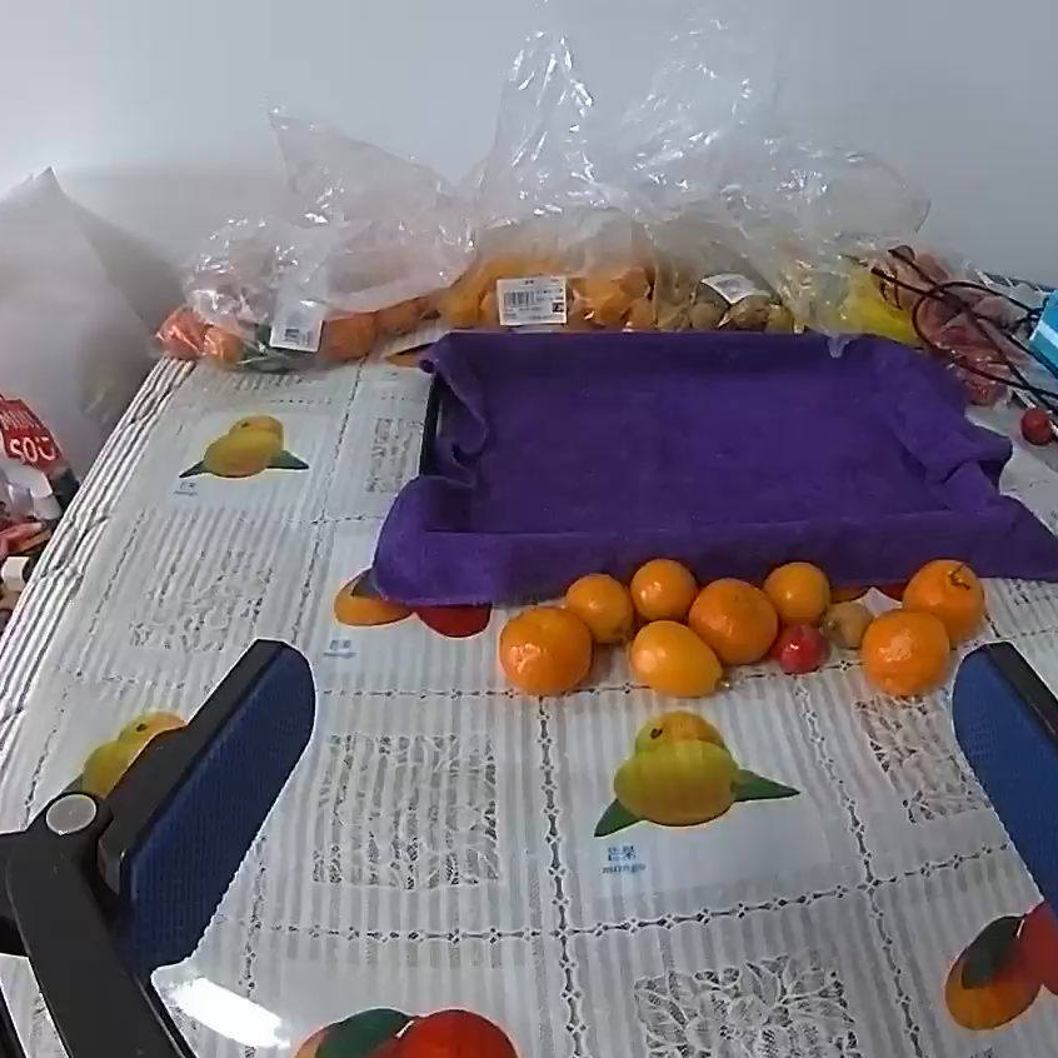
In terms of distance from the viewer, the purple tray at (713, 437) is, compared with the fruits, farther.
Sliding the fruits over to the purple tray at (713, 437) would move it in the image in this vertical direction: up.
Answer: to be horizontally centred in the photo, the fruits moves left.
